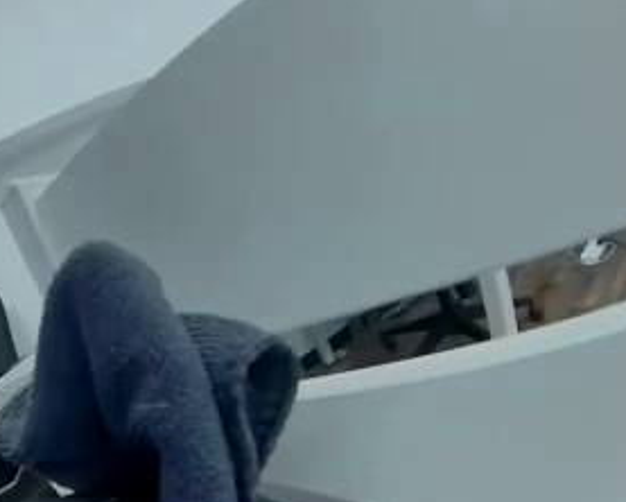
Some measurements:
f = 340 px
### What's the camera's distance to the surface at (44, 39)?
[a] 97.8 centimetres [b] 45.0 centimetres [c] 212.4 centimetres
a

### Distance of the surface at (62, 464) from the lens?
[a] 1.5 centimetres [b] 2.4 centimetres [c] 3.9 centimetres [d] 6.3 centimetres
d

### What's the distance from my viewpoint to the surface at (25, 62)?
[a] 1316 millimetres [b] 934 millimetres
b

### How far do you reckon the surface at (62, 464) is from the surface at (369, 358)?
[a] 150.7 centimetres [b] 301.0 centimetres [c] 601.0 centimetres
a

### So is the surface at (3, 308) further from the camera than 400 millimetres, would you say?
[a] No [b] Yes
b

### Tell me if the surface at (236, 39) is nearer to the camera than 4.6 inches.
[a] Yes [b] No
a

